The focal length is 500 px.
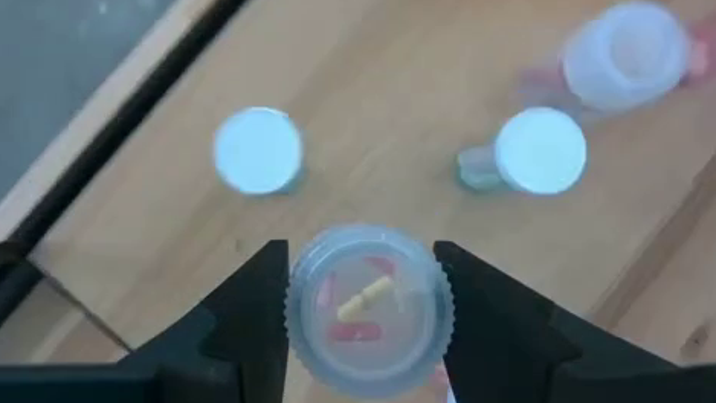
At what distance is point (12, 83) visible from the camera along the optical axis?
0.845m

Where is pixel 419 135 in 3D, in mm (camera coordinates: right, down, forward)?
(25, -28, 212)

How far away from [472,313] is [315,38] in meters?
0.156

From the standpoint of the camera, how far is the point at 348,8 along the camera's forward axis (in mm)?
209

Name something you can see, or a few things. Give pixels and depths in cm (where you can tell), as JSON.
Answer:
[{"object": "shelf", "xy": [176, 241], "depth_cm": 20.1}, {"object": "small clear bottle", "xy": [367, 313]}]

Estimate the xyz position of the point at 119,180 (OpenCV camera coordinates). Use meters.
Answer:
(-0.099, -0.009, 0.198)

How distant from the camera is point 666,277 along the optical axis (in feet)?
0.880

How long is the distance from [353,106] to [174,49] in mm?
86

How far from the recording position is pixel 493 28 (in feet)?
0.706

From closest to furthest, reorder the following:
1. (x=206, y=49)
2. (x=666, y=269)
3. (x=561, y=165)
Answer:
(x=561, y=165)
(x=206, y=49)
(x=666, y=269)

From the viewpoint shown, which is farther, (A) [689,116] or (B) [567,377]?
(A) [689,116]

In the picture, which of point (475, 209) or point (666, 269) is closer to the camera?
point (475, 209)

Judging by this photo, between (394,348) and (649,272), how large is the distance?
0.228 m

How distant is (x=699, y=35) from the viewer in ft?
0.735

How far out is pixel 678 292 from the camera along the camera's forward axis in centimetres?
26.9

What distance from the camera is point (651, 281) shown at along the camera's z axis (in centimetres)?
26.8

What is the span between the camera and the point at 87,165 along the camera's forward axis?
0.210 metres

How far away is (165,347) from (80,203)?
0.539ft
